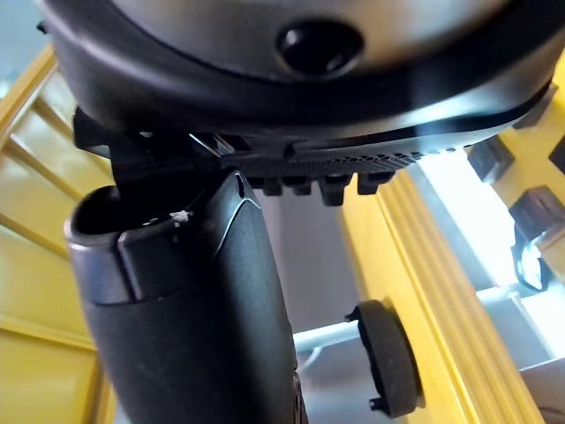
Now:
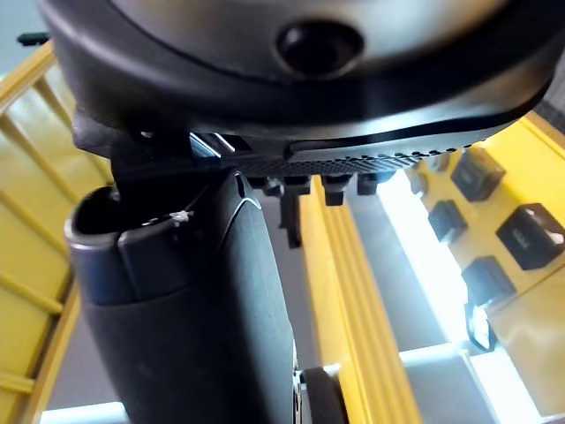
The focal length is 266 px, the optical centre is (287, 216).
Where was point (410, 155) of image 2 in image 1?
on the gripper
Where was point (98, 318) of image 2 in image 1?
on the gripper
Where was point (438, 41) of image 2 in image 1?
on the gripper
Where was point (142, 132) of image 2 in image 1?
on the gripper
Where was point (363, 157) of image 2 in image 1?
on the gripper
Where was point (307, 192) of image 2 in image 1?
on the gripper
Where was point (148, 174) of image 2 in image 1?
on the gripper
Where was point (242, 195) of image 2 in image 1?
on the gripper
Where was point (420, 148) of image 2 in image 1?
on the gripper
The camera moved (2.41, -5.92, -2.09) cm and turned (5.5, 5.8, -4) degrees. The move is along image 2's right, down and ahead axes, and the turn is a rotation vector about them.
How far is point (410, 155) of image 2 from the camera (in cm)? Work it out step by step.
Same point in image 1: it moves with the camera, so can't triangulate
Estimated depth ≈ 8.0 cm
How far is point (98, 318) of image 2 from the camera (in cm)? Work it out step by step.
Same point in image 1: it moves with the camera, so can't triangulate
Estimated depth ≈ 4.9 cm
